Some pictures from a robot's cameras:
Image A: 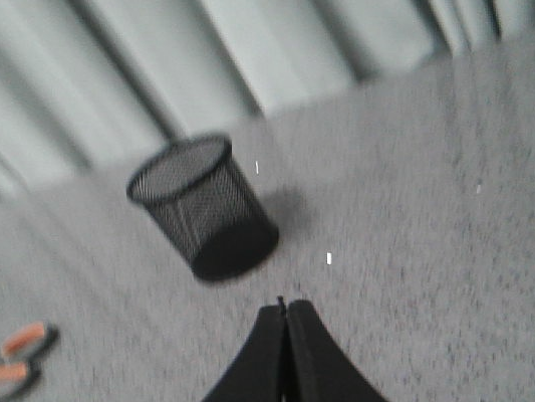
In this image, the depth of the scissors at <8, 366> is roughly 433 millimetres.
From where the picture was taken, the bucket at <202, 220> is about 367 millimetres away.
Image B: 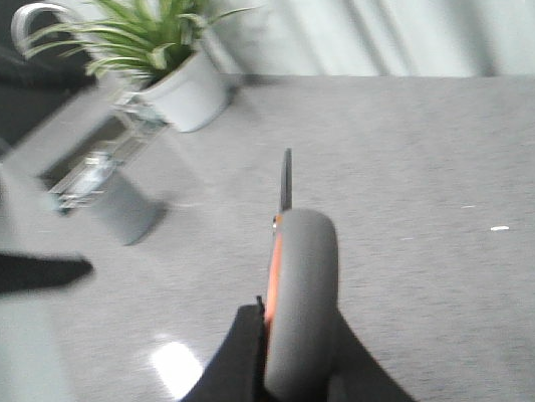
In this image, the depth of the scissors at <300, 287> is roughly 80 millimetres.
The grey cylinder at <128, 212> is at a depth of 815 millimetres.
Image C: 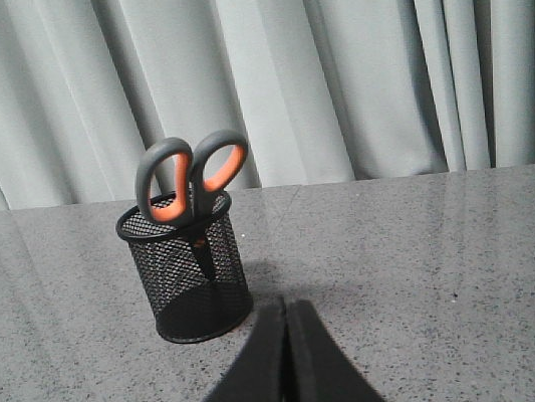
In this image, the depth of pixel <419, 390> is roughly 293 millimetres.
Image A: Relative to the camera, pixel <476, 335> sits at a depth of 264 millimetres.
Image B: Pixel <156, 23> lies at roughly 981 millimetres from the camera.
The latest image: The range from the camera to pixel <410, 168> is 647 millimetres.
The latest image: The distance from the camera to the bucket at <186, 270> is 364 millimetres.
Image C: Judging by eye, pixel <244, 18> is 590 millimetres from the camera.
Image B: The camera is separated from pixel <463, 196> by 508 millimetres.
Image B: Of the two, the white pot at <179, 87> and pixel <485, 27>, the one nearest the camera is pixel <485, 27>.
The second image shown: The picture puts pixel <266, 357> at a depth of 88 millimetres.
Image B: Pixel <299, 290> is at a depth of 80 millimetres.
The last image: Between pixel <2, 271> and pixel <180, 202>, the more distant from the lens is pixel <2, 271>.
